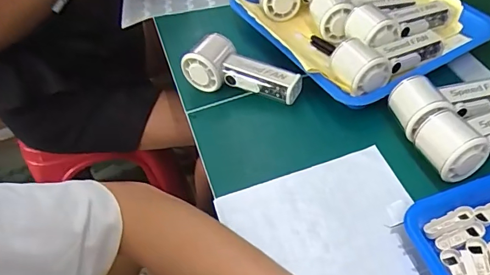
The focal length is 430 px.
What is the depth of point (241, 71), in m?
0.525
